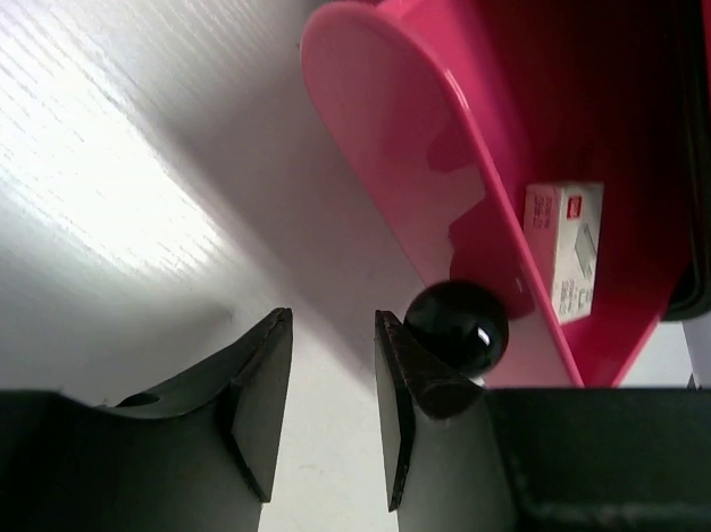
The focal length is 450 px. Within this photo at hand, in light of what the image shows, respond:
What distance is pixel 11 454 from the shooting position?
0.109 feet

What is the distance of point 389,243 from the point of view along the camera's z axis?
23.2cm

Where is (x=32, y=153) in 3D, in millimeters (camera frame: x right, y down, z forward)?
(-98, -34, 132)

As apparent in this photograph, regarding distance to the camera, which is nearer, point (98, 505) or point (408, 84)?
point (98, 505)

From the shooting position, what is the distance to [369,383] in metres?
0.235

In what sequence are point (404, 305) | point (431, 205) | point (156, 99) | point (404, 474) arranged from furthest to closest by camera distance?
1. point (404, 305)
2. point (156, 99)
3. point (431, 205)
4. point (404, 474)

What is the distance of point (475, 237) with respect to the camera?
122 millimetres

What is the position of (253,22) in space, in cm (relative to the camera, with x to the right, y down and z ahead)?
(-4.0, -9.5, 17.2)

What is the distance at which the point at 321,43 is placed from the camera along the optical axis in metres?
0.107

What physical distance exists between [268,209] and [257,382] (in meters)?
0.100

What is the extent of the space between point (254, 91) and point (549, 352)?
0.143 meters

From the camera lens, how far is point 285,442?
20.5 cm

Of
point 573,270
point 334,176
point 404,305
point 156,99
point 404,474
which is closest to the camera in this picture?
point 404,474

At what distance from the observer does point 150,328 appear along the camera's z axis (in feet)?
0.527

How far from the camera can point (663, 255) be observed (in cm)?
20.1

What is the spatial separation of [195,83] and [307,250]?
80 mm

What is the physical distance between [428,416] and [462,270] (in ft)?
0.268

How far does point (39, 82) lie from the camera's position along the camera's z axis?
0.432 ft

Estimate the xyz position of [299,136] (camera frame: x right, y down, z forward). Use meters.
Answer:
(-0.024, -0.055, 0.191)

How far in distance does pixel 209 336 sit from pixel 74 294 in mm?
50

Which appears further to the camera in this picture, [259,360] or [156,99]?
[156,99]

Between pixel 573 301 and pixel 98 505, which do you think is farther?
pixel 573 301

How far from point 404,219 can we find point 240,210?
71 mm
